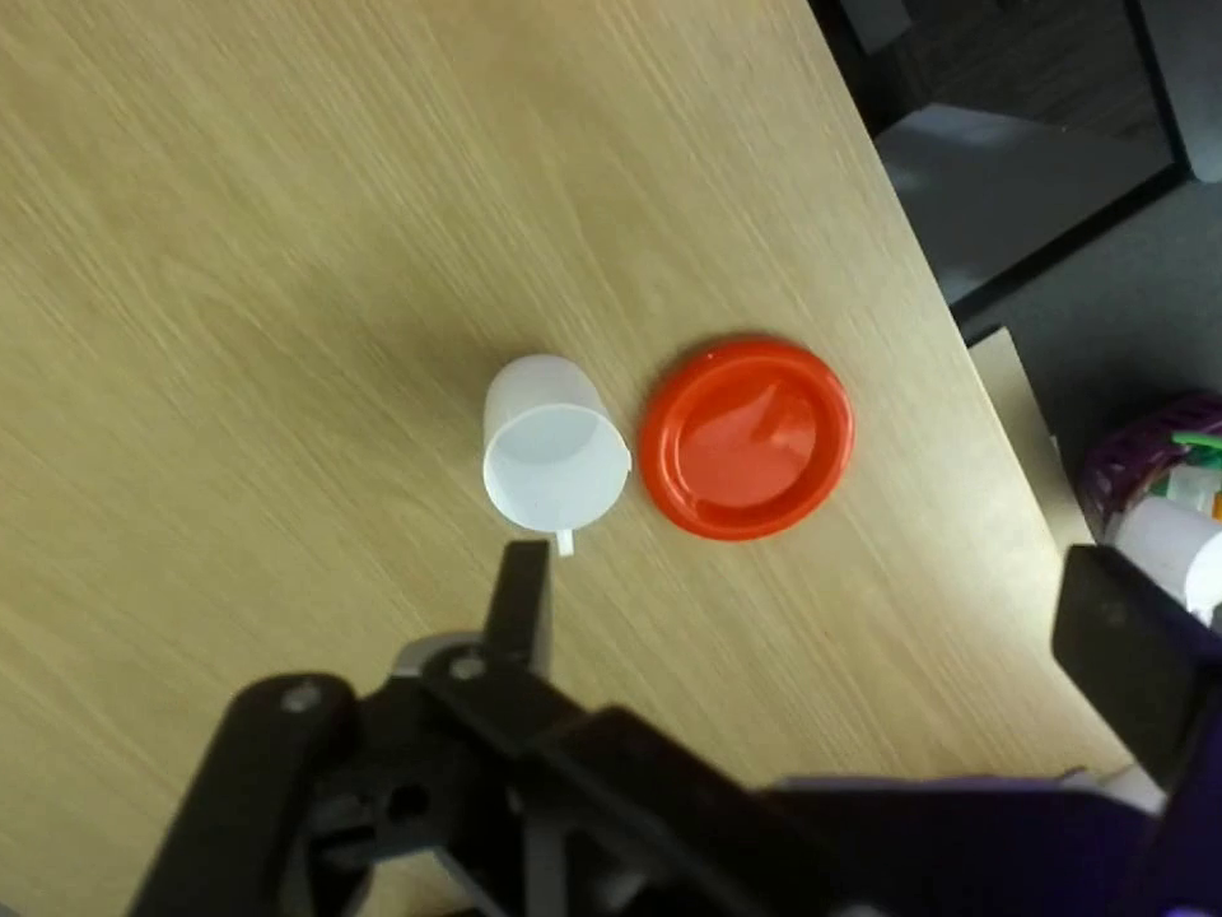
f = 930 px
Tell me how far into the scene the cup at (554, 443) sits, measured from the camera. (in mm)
497 mm
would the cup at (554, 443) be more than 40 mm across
yes
